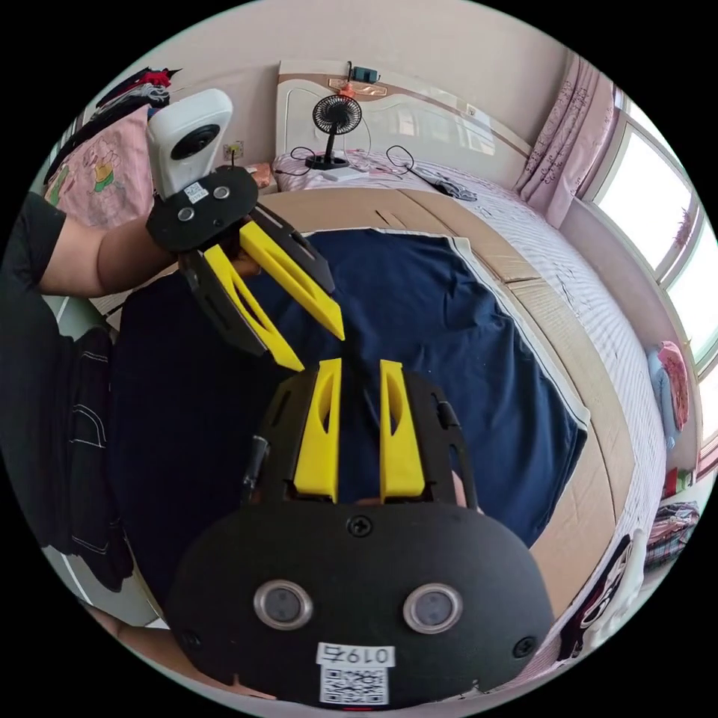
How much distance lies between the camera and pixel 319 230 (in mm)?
446

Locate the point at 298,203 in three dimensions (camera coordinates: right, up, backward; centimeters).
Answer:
(-20.3, 51.0, -54.2)

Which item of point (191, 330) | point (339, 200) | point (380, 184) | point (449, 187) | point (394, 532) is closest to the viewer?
point (394, 532)

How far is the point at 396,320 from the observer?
346 mm

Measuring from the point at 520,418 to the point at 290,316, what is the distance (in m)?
0.422

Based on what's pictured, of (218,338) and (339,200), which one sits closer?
(218,338)

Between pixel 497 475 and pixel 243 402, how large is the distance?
0.374 metres

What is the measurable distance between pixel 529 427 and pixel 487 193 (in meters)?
1.907

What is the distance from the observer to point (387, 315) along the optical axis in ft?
1.146

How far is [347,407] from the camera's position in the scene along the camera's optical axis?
26.3 centimetres

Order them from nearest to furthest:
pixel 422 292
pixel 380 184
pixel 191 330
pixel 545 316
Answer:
1. pixel 191 330
2. pixel 422 292
3. pixel 545 316
4. pixel 380 184

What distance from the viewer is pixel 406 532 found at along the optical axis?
43mm

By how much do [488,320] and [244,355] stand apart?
1.435 feet

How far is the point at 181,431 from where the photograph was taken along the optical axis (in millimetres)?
215

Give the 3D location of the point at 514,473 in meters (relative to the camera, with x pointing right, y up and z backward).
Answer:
(0.238, -0.169, -0.247)

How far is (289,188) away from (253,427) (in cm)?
98.0

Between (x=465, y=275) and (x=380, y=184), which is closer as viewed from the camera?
(x=465, y=275)

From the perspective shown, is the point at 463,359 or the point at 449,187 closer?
the point at 463,359

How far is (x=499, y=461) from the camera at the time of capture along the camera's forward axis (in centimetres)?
25.6

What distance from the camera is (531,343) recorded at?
37.3 cm

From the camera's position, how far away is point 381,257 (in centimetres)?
42.9

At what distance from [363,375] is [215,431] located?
213 mm

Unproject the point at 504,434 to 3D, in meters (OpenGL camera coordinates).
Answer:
(0.228, -0.112, -0.278)
